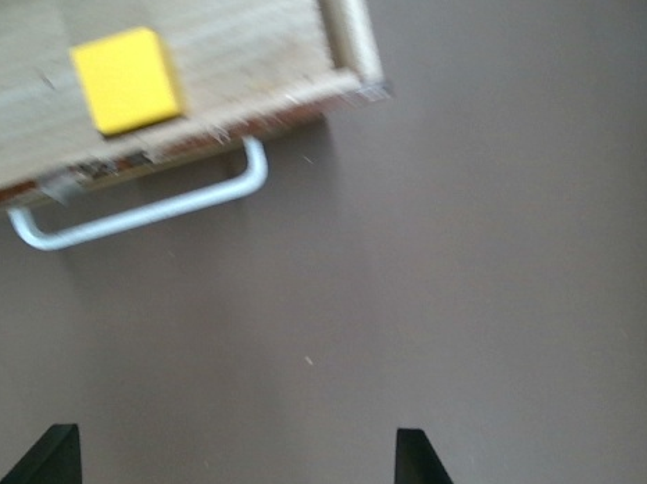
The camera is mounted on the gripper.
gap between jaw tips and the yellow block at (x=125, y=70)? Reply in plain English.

roughly 0.253 meters

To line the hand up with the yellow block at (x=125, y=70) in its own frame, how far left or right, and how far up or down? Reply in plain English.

Shift 0.082 meters left and 0.149 meters up.

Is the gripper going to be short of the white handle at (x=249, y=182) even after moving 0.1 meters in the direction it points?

yes

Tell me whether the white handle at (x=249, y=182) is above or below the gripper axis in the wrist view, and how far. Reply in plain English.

Shift 0.079 meters up to line up.

